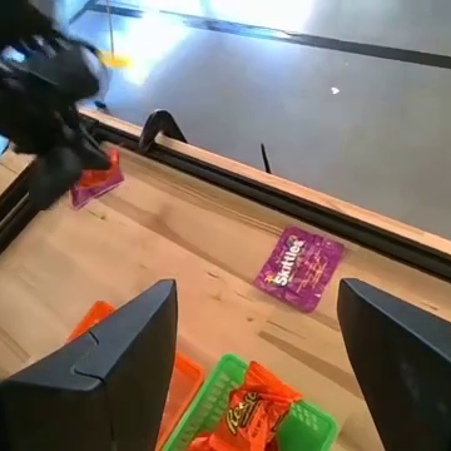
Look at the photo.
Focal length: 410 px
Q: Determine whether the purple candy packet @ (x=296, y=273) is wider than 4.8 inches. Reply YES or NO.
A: NO
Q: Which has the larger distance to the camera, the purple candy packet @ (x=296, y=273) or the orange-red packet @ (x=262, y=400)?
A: purple candy packet
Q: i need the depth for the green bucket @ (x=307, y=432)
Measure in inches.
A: 13.4
